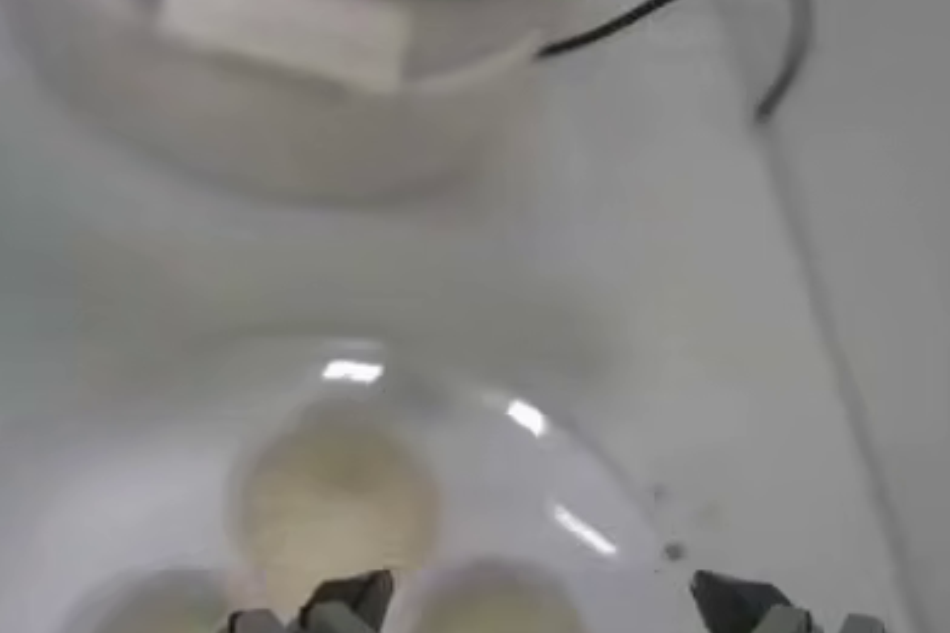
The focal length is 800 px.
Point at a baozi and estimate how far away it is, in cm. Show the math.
Position in the image: (335, 495)
Edges: (233, 529), (424, 468)
Apparent size = √((424 − 233)² + (529 − 468)²) = 201 px
Physical size ≈ 8.3 cm
Depth = focal length × physical size / apparent size = 800 × 8.3 / 201 = 33.0 cm
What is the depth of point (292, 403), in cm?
34.0
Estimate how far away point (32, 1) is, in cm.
36.8
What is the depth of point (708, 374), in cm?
41.5
